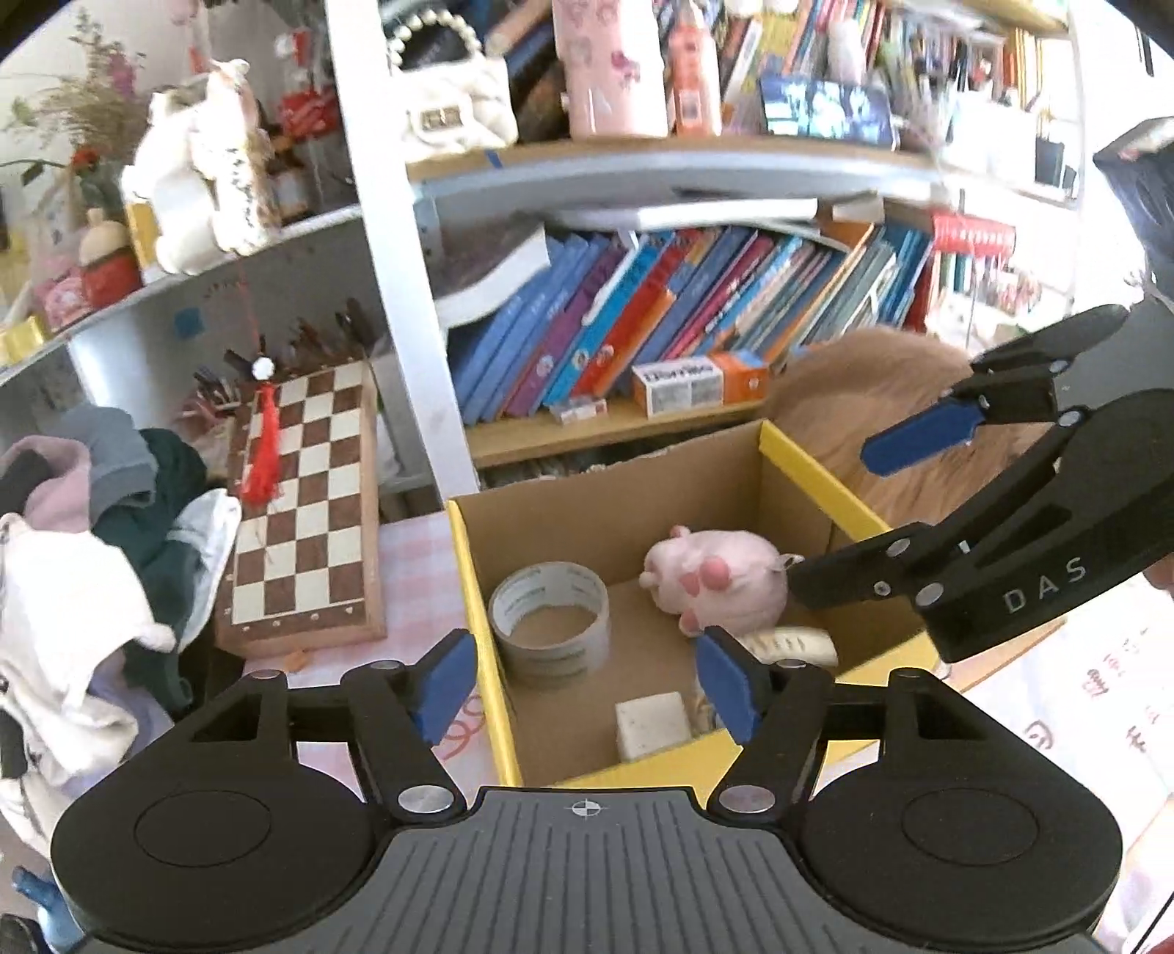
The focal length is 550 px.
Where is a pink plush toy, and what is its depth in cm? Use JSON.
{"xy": [719, 577], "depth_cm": 32.5}
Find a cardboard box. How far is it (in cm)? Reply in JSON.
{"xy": [739, 478], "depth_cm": 40.2}
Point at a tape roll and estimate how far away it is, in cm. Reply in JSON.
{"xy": [544, 584], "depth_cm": 40.1}
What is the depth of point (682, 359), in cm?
58.4
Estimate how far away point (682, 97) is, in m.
0.386
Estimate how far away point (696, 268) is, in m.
0.540
